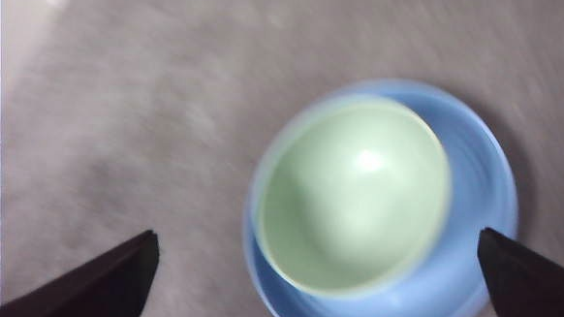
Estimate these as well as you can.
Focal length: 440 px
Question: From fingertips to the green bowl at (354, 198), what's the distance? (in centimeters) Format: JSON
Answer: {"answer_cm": 22.7}

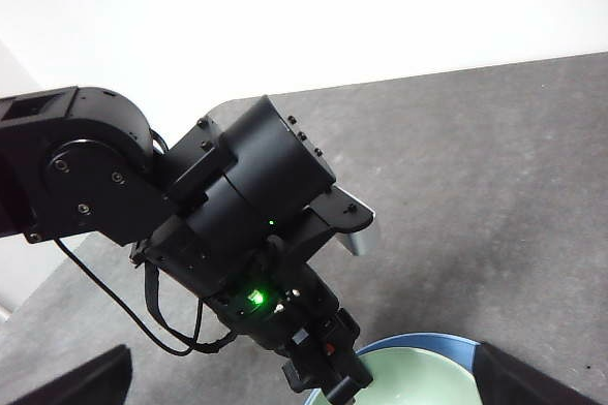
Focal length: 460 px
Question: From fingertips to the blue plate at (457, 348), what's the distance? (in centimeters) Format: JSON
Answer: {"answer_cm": 28.7}

